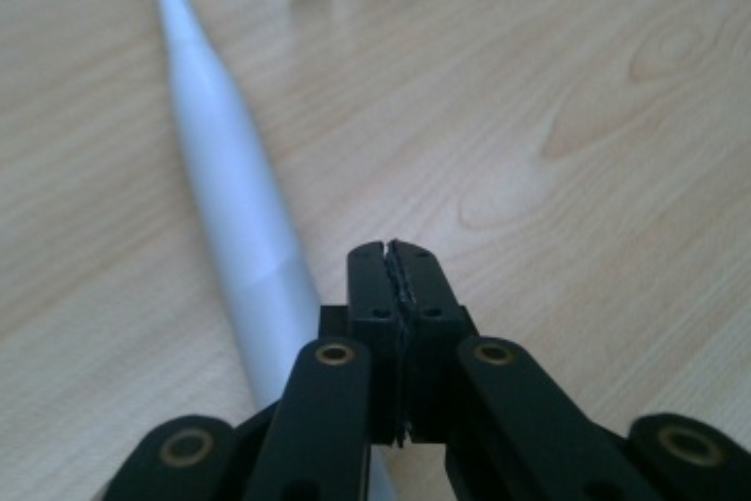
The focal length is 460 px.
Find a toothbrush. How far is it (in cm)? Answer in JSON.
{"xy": [236, 200], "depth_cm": 12.8}
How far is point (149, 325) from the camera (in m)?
0.14
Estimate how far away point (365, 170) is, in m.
0.16
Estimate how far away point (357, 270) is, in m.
0.09
